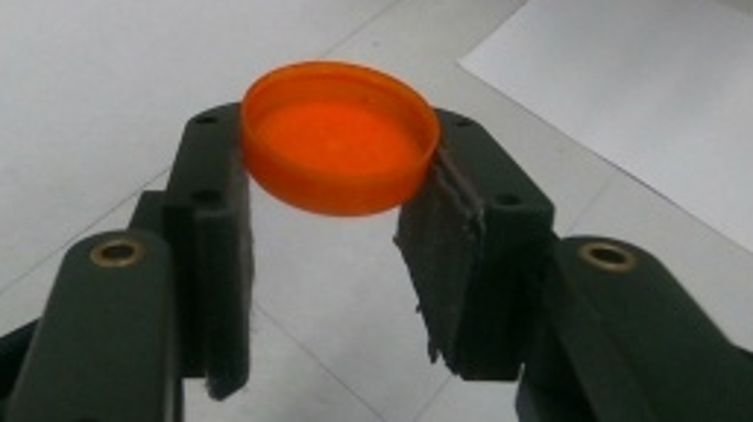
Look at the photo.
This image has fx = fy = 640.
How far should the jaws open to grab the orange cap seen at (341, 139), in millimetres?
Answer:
32
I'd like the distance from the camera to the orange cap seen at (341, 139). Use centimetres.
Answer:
11
